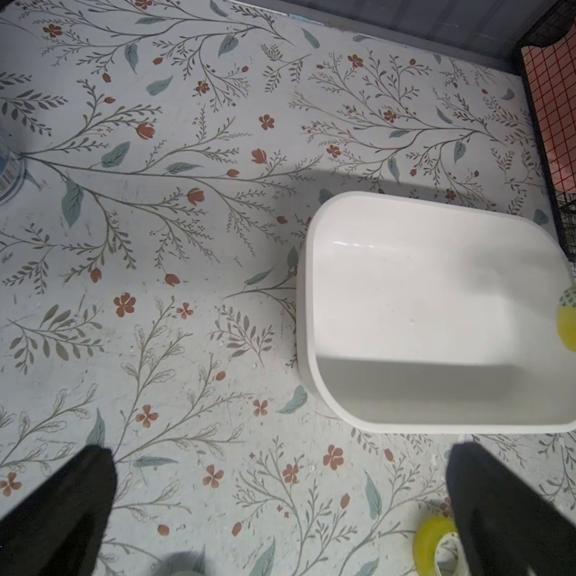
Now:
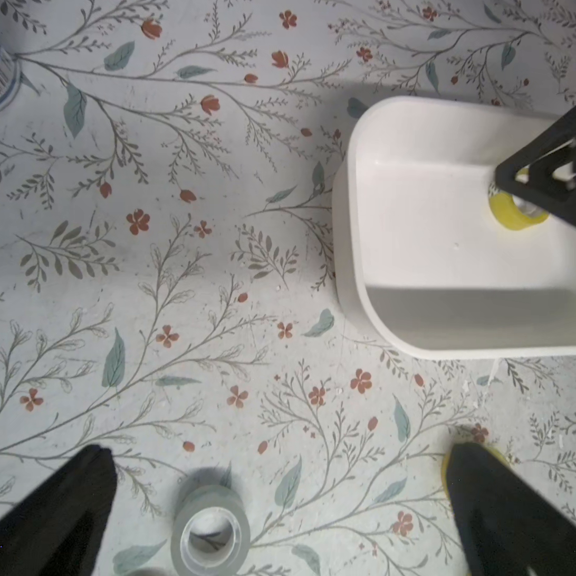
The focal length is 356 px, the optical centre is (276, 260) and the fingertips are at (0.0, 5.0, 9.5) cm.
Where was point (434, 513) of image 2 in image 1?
out of view
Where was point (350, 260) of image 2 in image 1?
[305, 338]
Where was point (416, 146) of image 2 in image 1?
[376, 232]
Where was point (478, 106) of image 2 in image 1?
[422, 200]
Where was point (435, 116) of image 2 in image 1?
[386, 208]
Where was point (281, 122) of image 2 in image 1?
[259, 211]
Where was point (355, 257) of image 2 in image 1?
[308, 335]
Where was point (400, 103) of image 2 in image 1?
[352, 197]
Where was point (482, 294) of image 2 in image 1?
[436, 369]
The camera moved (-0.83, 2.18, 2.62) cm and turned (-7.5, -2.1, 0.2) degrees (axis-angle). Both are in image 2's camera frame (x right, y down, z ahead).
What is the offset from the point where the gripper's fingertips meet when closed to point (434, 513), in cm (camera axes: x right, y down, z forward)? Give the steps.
In image 1: out of view, so can't triangulate
Depth by eye: about 26.0 cm
Right of the camera: about 11.5 cm
Down from the camera: about 17.3 cm
Offset = (right, down, depth) - fingertips = (11.5, 17.3, 26.0) - (0.0, 5.0, 9.5) = (11.5, 12.3, 16.5) cm
Between the fingers? no
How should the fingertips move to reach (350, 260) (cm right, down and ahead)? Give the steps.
In image 1: (305, 338)
Lens distortion: small, but non-square pixels can throw off triangulation
Depth by eye: about 22.2 cm
Right of the camera = (x - centre x) * depth / focal length = (350 - 276) * 22.2 / 356 = 4.6 cm
Down from the camera = (y - centre y) * depth / focal length = (260 - 260) * 22.2 / 356 = 0.0 cm
Offset = (right, down, depth) - fingertips = (4.6, 0.0, 22.2) - (0.0, 5.0, 9.5) = (4.6, -5.0, 12.7) cm
Between the fingers? no
